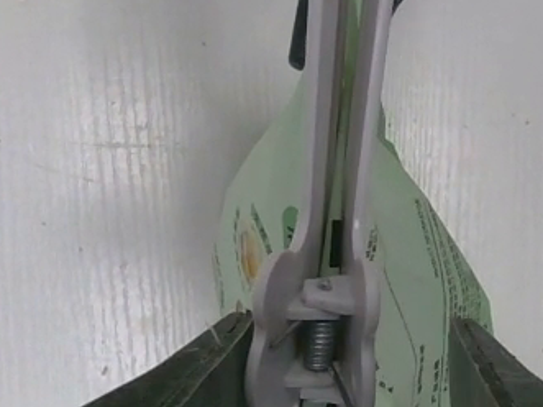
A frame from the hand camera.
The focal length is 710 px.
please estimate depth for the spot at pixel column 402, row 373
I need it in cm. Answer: 25.3
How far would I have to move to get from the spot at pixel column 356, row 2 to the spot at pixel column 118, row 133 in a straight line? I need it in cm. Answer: 17.1
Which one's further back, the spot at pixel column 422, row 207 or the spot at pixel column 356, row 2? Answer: spot at pixel column 422, row 207
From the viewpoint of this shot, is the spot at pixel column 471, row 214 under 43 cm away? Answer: Yes
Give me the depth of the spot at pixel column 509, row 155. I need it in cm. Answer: 33.7
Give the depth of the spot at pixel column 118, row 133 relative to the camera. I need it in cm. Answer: 32.1
